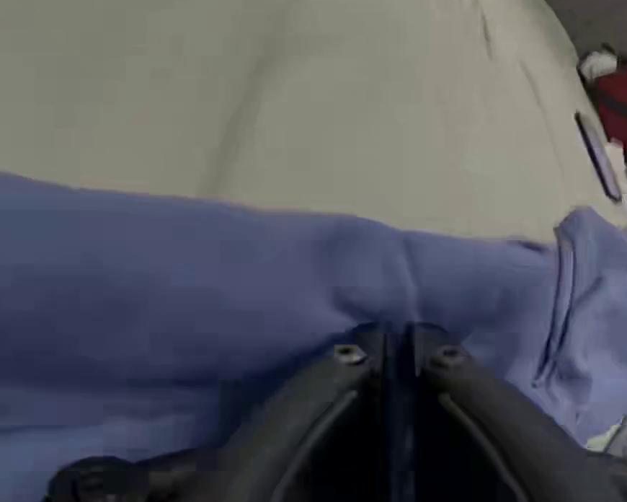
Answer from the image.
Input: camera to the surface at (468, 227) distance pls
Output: 0.214 m
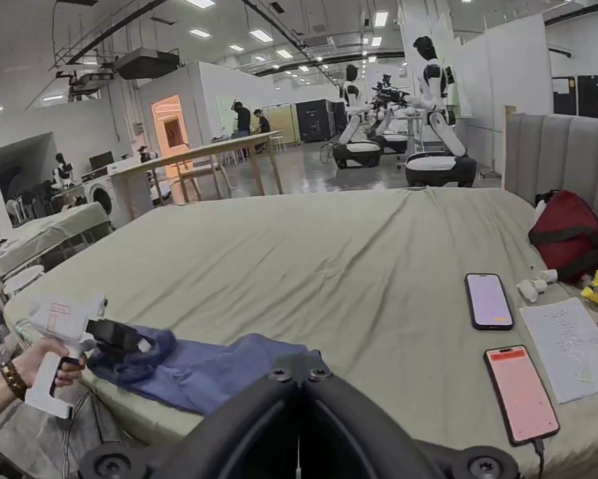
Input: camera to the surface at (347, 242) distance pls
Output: 0.753 m
